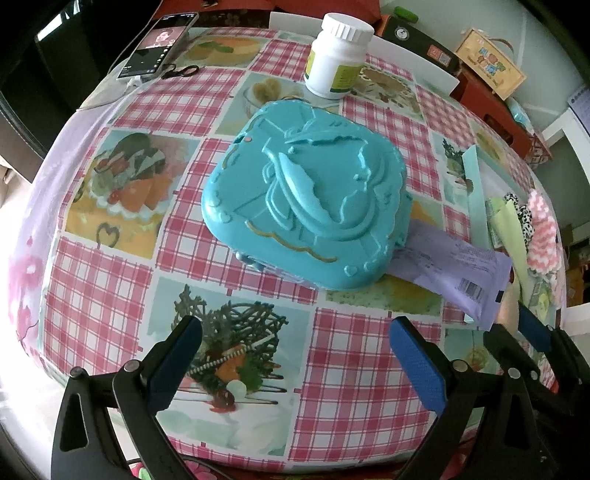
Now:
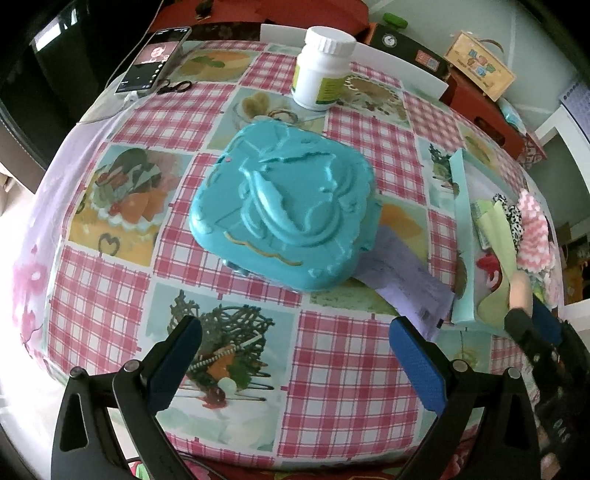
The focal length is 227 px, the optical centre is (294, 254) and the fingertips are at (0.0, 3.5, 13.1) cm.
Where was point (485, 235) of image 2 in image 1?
[498, 234]
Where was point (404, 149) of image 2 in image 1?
[419, 143]
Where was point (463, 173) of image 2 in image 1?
[477, 170]
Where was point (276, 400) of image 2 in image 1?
[288, 403]
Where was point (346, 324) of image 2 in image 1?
[362, 322]
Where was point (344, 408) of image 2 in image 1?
[359, 410]
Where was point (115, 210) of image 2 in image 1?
[114, 198]
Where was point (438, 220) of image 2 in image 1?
[453, 217]
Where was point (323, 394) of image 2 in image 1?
[338, 395]
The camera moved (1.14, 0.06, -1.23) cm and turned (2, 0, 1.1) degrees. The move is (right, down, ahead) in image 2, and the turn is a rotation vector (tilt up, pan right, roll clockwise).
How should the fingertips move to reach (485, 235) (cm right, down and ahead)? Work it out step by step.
In image 1: (498, 234)
Lens distortion: too large to triangulate
Estimated depth ≈ 19.3 cm
Right of the camera ≈ 22.3 cm
Down from the camera ≈ -2.2 cm
Offset = (right, down, depth) - fingertips = (22.3, -2.2, 19.3) - (0.0, 3.5, 13.1) = (22.3, -5.7, 6.2) cm
If I closed now, would that point be between the fingertips? no
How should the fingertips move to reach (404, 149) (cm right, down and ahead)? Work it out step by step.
In image 1: (419, 143)
Lens distortion: too large to triangulate
Estimated depth ≈ 24.0 cm
Right of the camera ≈ 14.0 cm
Down from the camera ≈ -13.2 cm
Offset = (right, down, depth) - fingertips = (14.0, -13.2, 24.0) - (0.0, 3.5, 13.1) = (14.0, -16.7, 10.9) cm
If I closed now, would that point be between the fingertips? no
